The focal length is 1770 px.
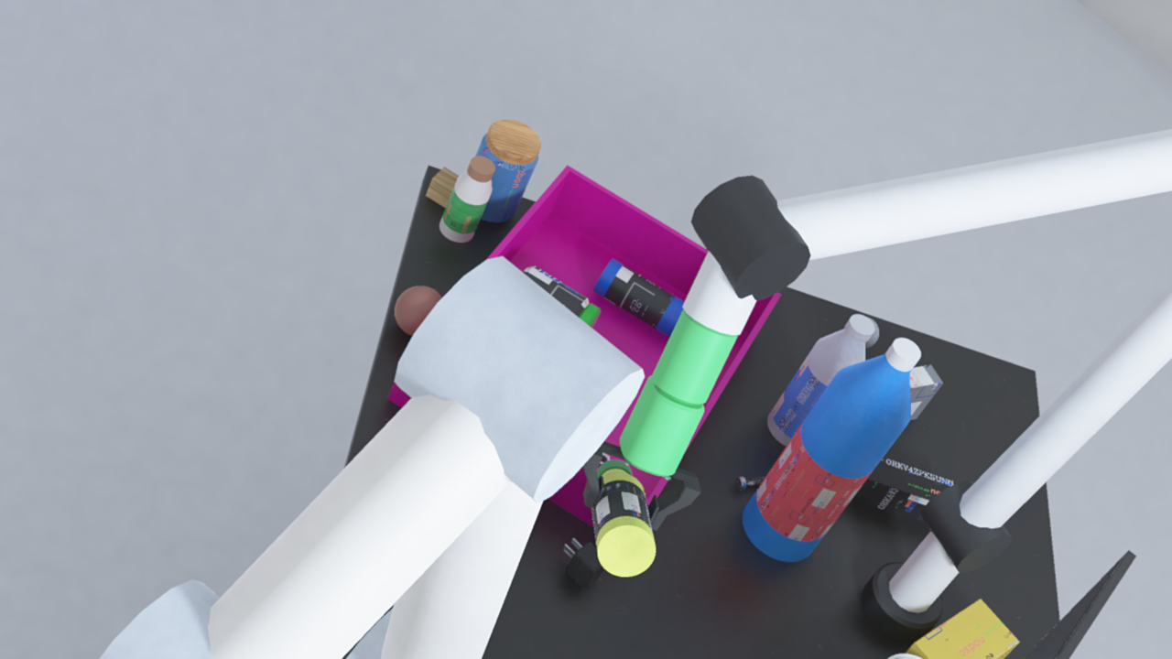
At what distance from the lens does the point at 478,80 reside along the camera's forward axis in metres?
3.643

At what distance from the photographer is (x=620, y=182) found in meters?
3.580

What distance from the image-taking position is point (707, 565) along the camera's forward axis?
74.20 inches

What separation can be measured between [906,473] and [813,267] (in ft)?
5.316

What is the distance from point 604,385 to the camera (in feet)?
3.270

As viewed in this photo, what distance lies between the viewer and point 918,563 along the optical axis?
6.081 feet

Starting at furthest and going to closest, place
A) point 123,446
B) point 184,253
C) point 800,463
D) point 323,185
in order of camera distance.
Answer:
1. point 323,185
2. point 184,253
3. point 123,446
4. point 800,463

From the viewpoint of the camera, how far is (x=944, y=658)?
5.934 feet

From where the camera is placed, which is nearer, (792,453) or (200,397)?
(792,453)

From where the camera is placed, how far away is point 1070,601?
3.227 m

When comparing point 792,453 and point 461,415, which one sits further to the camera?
point 792,453

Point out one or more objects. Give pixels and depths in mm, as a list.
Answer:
- cube [442, 187]: 2096 mm
- charger [583, 564]: 1788 mm

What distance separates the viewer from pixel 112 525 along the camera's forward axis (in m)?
2.653

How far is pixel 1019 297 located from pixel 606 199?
6.196 feet

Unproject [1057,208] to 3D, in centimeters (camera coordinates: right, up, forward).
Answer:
(37.0, 9.5, 138.7)

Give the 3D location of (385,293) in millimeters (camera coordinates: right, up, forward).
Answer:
(-358, 65, 3158)

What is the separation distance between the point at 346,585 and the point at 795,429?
3.551 feet

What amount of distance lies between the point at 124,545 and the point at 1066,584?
1.696m
